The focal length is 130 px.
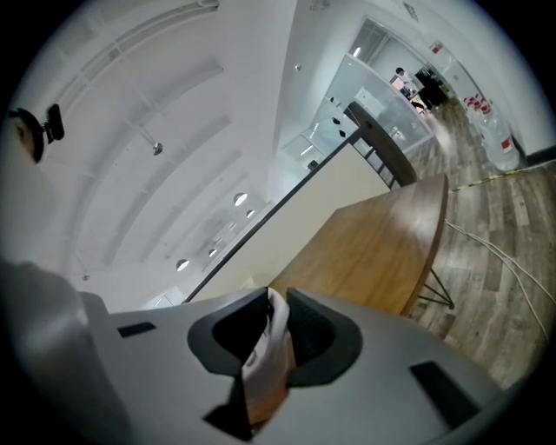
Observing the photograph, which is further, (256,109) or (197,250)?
(197,250)

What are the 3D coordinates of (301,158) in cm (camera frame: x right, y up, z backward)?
(65.1, 184.9, -352.7)

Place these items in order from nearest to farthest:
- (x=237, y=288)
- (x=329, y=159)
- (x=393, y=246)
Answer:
(x=393, y=246) → (x=237, y=288) → (x=329, y=159)

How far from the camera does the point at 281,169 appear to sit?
11.863 feet

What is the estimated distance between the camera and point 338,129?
9.962ft

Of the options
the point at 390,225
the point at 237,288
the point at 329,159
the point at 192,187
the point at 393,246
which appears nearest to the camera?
the point at 393,246

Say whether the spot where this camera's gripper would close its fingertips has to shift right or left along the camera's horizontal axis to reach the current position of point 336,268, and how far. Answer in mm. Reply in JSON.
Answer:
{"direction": "right", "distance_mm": 172}

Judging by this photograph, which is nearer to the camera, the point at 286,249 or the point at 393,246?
the point at 393,246

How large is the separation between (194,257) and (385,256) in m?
6.234

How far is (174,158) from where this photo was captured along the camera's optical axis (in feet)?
7.639

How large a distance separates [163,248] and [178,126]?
4163 millimetres

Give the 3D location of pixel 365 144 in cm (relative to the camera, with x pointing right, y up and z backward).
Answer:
(82.9, 75.3, -102.1)

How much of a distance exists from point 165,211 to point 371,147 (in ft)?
15.411

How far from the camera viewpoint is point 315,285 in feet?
1.200

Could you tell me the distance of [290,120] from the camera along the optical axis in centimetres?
282.4

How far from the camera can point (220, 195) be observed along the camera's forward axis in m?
4.507

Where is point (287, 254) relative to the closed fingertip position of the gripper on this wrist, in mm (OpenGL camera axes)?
(55, -120, -601)

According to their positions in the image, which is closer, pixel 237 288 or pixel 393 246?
pixel 393 246

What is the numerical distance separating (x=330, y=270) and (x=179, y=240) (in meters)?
5.674

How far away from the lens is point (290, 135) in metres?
3.341

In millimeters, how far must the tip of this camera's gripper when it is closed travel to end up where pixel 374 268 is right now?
254

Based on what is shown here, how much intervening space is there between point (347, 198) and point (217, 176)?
4081mm

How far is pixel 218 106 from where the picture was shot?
212.8 cm

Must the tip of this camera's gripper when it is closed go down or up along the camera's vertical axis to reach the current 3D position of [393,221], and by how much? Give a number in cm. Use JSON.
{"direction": "up", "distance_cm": 5.7}

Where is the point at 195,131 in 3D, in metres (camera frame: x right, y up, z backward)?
(-1.842, 1.995, -2.235)

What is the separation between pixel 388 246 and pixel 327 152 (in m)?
4.309

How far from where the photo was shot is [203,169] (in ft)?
10.663
